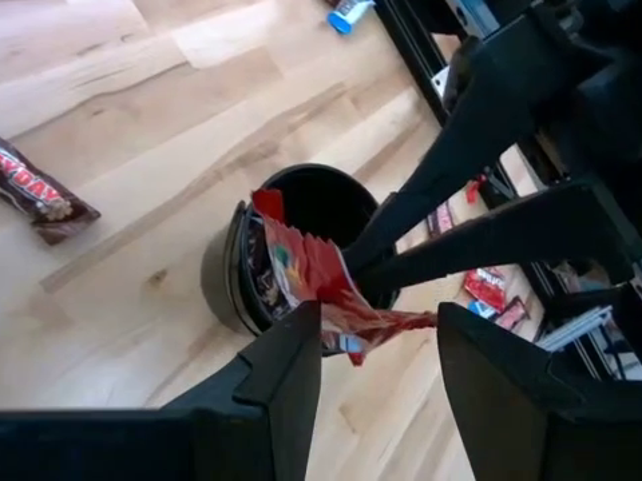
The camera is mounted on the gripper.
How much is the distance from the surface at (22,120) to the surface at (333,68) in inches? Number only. 13.5
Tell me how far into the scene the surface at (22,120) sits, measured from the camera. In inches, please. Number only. 13.0
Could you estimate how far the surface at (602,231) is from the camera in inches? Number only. 4.1
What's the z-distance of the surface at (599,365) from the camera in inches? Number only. 30.2
